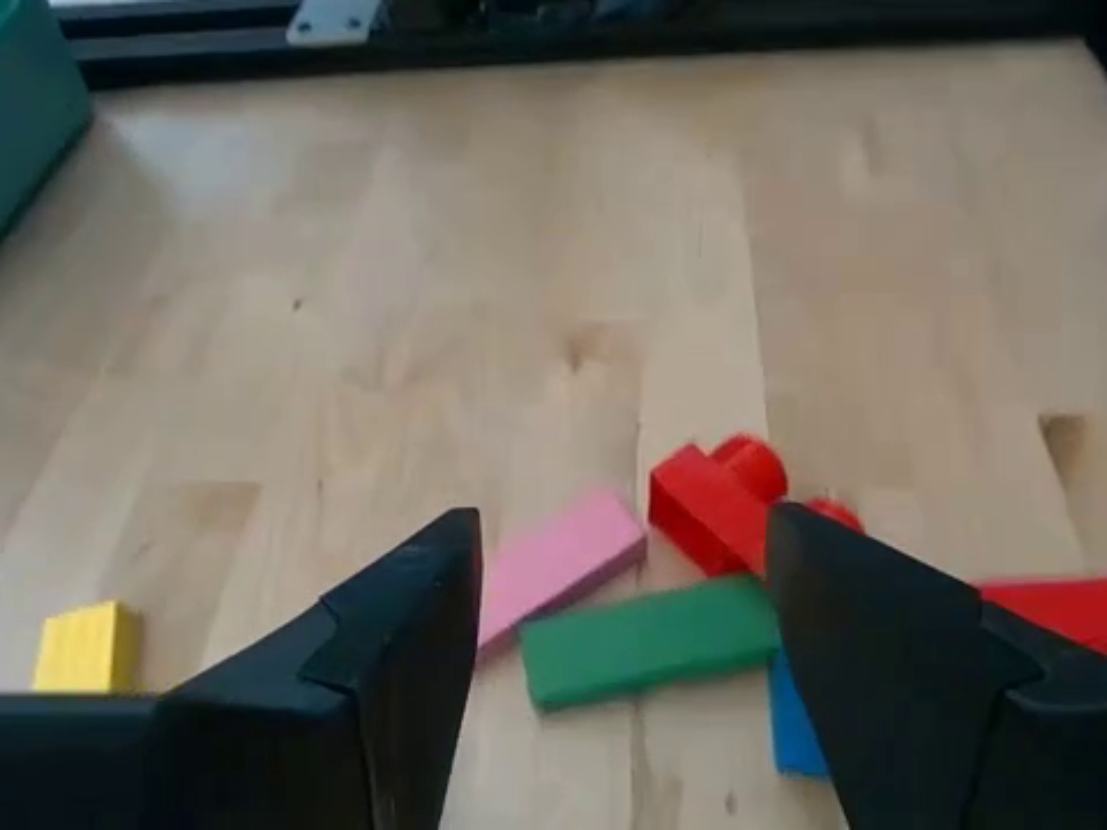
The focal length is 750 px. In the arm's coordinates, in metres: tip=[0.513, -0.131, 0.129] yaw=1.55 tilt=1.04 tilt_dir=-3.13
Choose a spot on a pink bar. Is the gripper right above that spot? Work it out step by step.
Pink bar: pixel (561, 568)
Spot straight below the gripper: (616, 784)
Error right in the image ≈ -0.014 m
Error up in the image ≈ 0.060 m
Image right, in the arm's axes = (cos(yaw), sin(yaw)) = (cos(1.55), sin(1.55)) = (0.021, 1.000)
Image up, in the arm's axes = (-sin(yaw), cos(yaw)) = (-1.000, 0.021)
Move = error right · image right + error up · image up = -0.014 · (0.021, 1.000) + 0.060 · (-1.000, 0.021) = (-0.060, -0.013) m
Goal = tip + move = (0.513, -0.131) + (-0.060, -0.013) = (0.453, -0.144) m
Length of the move = √((-0.060)² + (-0.013)²) = 0.061 m
Lined up (within 0.02 m)? 0.061 ≥ 0.02, so no
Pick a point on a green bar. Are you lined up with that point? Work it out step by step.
Green bar: pixel (649, 639)
Spot straight below the gripper: (616, 784)
Error right in the image ≈ 0.011 m
Error up in the image ≈ 0.035 m
Image right, in the arm's axes = (cos(yaw), sin(yaw)) = (cos(1.55), sin(1.55)) = (0.021, 1.000)
Image up, in the arm's axes = (-sin(yaw), cos(yaw)) = (-1.000, 0.021)
Move = error right · image right + error up · image up = 0.011 · (0.021, 1.000) + 0.035 · (-1.000, 0.021) = (-0.035, 0.012) m
Goal = tip + move = (0.513, -0.131) + (-0.035, 0.012) = (0.478, -0.119) m
Length of the move = √((-0.035)² + 0.012²) = 0.037 m
Lined up (within 0.02 m)? 0.037 ≥ 0.02, so no
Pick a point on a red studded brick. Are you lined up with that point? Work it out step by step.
Red studded brick: pixel (723, 501)
Spot straight below the gripper: (616, 784)
Error right in the image ≈ 0.036 m
Error up in the image ≈ 0.069 m
Image right, in the arm's axes = (cos(yaw), sin(yaw)) = (cos(1.55), sin(1.55)) = (0.021, 1.000)
Image up, in the arm's axes = (-sin(yaw), cos(yaw)) = (-1.000, 0.021)
Move = error right · image right + error up · image up = 0.036 · (0.021, 1.000) + 0.069 · (-1.000, 0.021) = (-0.068, 0.037) m
Goal = tip + move = (0.513, -0.131) + (-0.068, 0.037) = (0.445, -0.094) m
Length of the move = √((-0.068)² + 0.037²) = 0.077 m
Lined up (within 0.02 m)? 0.077 ≥ 0.02, so no
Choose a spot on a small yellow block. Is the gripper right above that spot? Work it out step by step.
Small yellow block: pixel (86, 646)
Spot straight below the gripper: (616, 784)
Error right in the image ≈ -0.164 m
Error up in the image ≈ 0.040 m
Image right, in the arm's axes = (cos(yaw), sin(yaw)) = (cos(1.55), sin(1.55)) = (0.021, 1.000)
Image up, in the arm's axes = (-sin(yaw), cos(yaw)) = (-1.000, 0.021)
Move = error right · image right + error up · image up = -0.164 · (0.021, 1.000) + 0.040 · (-1.000, 0.021) = (-0.043, -0.163) m
Goal = tip + move = (0.513, -0.131) + (-0.043, -0.163) = (0.470, -0.294) m
Length of the move = √((-0.043)² + (-0.163)²) = 0.169 m
Lined up (within 0.02 m)? 0.169 ≥ 0.02, so no
